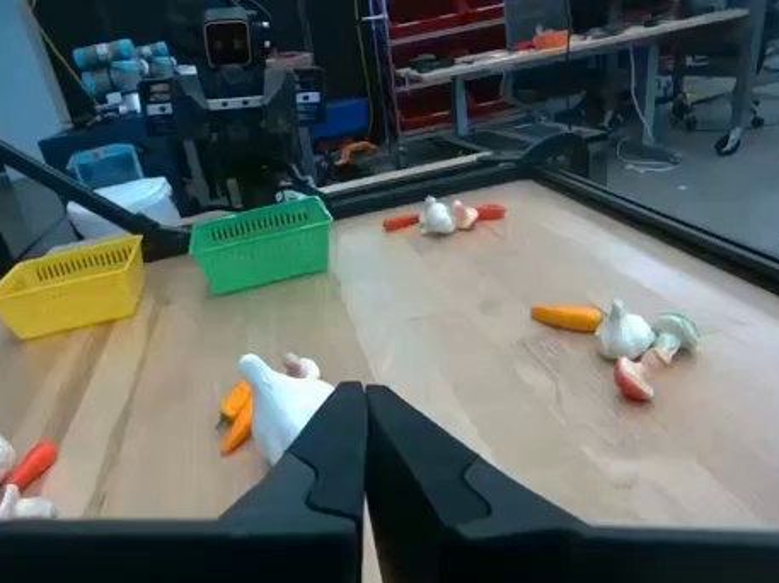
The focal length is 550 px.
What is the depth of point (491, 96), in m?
3.461
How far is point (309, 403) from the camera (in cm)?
32.2
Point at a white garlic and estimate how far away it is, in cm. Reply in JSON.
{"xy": [626, 334], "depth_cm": 35.6}
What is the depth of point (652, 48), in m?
3.254
